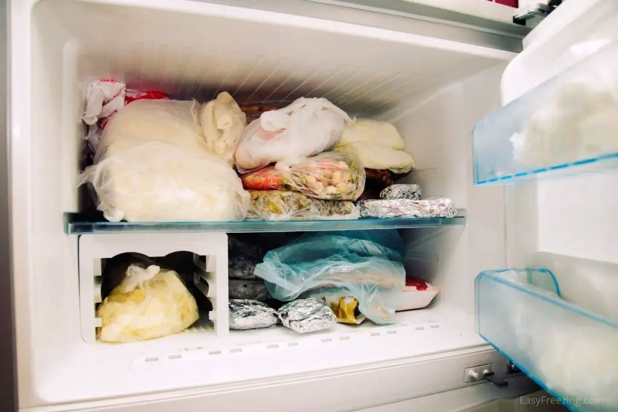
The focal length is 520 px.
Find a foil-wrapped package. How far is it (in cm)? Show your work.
Position in the image: (407, 207)
Endpoints: (359, 207), (457, 210)
Span in the image = √((457 − 359)² + (210 − 207)²) = 98 px
Real span ≈ 13.7 cm
Distance from the camera = focal length × real span / span in the image = 520 × 13.7 / 98 = 72.7 cm
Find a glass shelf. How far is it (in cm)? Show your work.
Position in the image: (247, 226)
Endpoints: (65, 226), (463, 223)
Span in the image = √((463 − 65)² + (226 − 223)²) = 398 px
Real span ≈ 50.3 cm
Distance from the camera = focal length × real span / span in the image = 520 × 50.3 / 398 = 65.7 cm
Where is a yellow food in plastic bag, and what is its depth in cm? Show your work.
Position in the image: (146, 307)
Endpoints: (98, 328), (190, 293)
Span in the image = √((190 − 98)² + (328 − 293)²) = 98 px
Real span ≈ 12.5 cm
Distance from the camera = focal length × real span / span in the image = 520 × 12.5 / 98 = 66.3 cm
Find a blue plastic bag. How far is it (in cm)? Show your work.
Position in the image: (338, 271)
Endpoints: (258, 264), (405, 280)
Span in the image = √((405 − 258)² + (280 − 264)²) = 148 px
Real span ≈ 21.1 cm
Distance from the camera = focal length × real span / span in the image = 520 × 21.1 / 148 = 74.1 cm
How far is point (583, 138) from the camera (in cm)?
43.6
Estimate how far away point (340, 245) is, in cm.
79.7
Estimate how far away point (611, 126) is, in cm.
41.7
